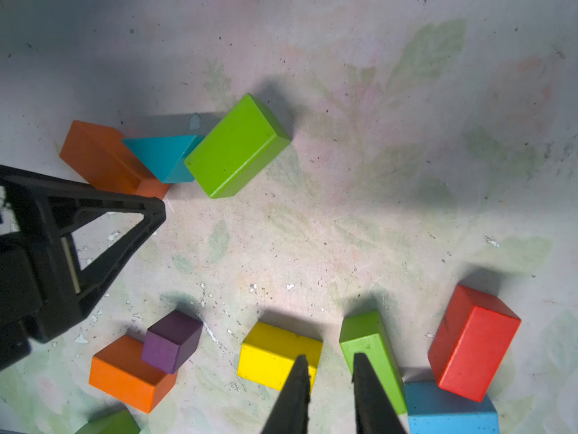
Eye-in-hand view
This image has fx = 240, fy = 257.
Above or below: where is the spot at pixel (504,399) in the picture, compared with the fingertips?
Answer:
below
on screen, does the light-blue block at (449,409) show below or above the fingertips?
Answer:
below
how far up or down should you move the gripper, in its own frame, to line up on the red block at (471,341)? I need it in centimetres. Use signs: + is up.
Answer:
-4.4
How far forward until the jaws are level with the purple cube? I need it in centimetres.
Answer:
6.7
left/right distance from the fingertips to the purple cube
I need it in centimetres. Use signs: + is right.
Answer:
-12.0
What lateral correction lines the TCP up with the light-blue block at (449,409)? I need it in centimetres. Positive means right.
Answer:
8.7
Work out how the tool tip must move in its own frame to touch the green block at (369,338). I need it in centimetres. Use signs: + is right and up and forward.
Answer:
3.0, -5.0, 5.1
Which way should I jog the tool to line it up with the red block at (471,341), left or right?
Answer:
right
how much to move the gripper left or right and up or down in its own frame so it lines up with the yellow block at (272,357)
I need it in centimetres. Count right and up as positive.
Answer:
-3.9, -7.5
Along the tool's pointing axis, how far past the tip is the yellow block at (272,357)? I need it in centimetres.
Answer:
5.5
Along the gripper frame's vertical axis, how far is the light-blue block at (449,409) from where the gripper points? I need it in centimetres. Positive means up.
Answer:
-9.7
